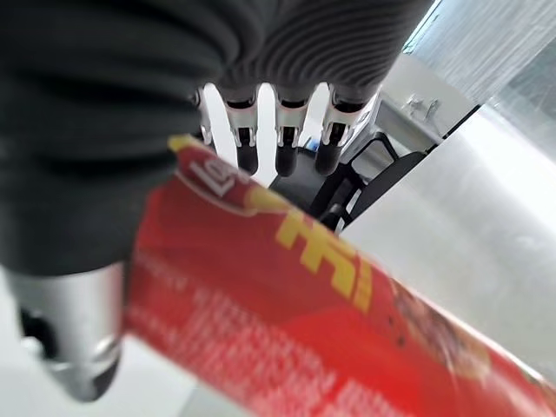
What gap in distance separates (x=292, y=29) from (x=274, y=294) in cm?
6.9

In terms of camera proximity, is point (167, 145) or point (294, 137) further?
point (294, 137)

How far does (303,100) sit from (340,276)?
0.298 feet

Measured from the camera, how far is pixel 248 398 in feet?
0.26

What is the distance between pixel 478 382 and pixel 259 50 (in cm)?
11.5

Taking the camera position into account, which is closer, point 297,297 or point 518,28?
point 297,297

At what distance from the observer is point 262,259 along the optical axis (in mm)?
81

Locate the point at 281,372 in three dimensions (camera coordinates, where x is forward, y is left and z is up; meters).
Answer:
(0.077, -0.005, -0.042)

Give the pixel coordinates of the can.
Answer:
[330,348]

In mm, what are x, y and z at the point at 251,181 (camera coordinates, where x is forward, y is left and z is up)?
(98, 5, 15)

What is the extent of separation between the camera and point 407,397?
0.255ft

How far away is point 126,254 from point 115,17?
4.5 cm

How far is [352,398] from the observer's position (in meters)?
0.08

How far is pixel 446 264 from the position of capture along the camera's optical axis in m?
0.30

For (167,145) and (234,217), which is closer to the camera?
(167,145)

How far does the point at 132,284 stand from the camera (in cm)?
7.6

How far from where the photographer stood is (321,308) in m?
0.08

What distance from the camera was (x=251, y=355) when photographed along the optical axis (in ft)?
0.25
